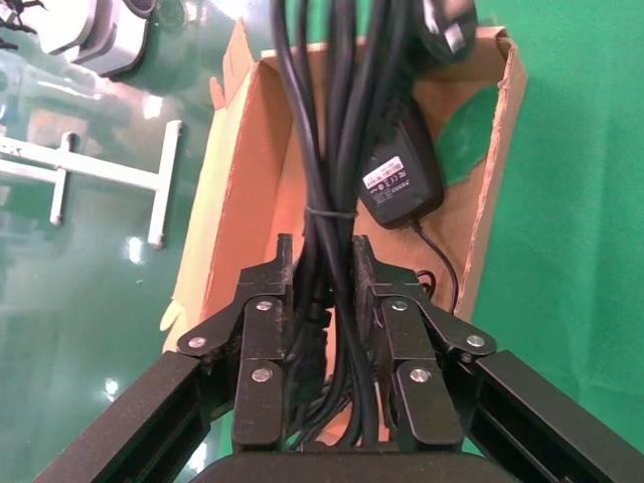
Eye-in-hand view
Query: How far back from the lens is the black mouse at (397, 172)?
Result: In camera coordinates, the black mouse at (397, 172) has a depth of 26.9 cm.
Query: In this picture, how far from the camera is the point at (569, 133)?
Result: The point at (569, 133) is at a depth of 24.5 cm.
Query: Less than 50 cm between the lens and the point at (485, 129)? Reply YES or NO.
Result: YES.
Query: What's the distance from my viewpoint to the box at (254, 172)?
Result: Measured from the camera, the box at (254, 172) is 33.3 cm away.
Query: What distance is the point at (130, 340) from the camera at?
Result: From the lens, the point at (130, 340) is about 47.7 cm away.
